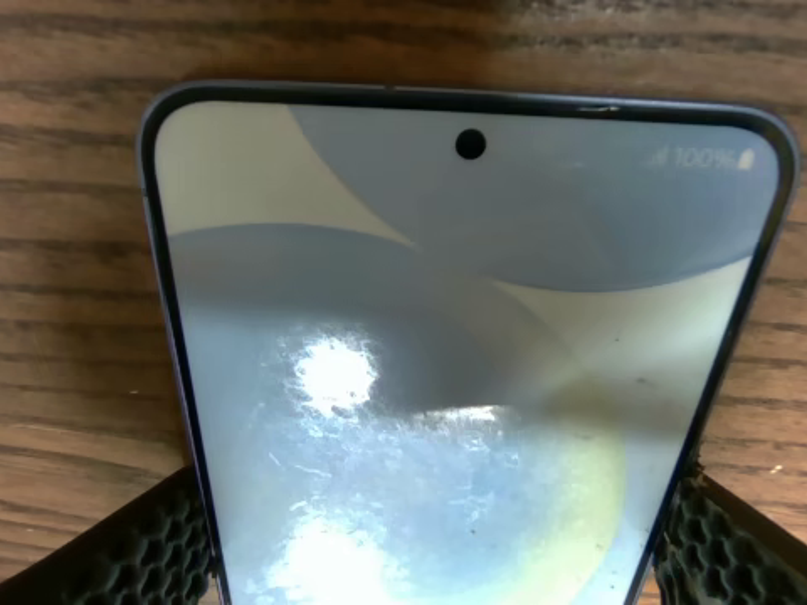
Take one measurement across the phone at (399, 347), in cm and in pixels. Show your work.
Actual size ≈ 7.9 cm
Edge pixels: (171, 341), (726, 356)
Apparent size = √((726 − 171)² + (356 − 341)²) = 555 px
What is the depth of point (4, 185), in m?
0.07
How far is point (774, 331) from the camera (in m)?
0.08
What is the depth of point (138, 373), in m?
0.09
